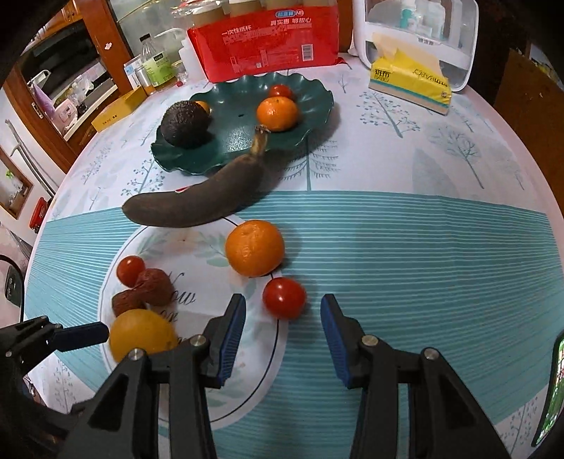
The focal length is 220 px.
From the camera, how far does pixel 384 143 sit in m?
0.201

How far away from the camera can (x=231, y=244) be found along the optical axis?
0.138 meters

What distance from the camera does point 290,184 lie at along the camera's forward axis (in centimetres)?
19.0

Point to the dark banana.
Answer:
(198, 202)

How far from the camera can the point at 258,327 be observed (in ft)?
0.458

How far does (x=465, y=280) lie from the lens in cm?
12.7

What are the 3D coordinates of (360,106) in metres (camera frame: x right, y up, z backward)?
(0.107, 0.188, -0.240)

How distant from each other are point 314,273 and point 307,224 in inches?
1.62

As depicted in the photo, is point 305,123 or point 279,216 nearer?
point 279,216

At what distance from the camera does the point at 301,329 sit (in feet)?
0.445

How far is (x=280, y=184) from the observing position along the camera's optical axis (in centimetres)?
19.2

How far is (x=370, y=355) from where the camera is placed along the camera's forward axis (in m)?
0.069

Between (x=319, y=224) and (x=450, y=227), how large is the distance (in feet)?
0.398

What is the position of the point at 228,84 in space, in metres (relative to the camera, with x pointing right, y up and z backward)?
(-0.091, 0.265, -0.283)

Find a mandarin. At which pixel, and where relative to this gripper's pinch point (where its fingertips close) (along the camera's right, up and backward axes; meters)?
(254, 253), offset (-0.018, 0.030, -0.001)

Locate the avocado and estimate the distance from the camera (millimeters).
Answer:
[185,124], 195 millimeters

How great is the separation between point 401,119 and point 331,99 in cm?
10.1

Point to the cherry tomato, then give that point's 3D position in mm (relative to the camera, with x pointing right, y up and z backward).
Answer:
(284, 297), at (1, -32, -124)

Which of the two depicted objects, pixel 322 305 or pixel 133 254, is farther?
pixel 133 254

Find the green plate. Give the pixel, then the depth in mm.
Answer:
[311,117], 212 mm

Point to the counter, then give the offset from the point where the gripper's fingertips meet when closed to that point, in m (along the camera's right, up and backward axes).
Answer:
[423,230], offset (0.117, 0.047, -0.023)

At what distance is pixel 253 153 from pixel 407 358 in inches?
6.48

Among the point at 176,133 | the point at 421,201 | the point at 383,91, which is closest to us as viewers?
the point at 421,201
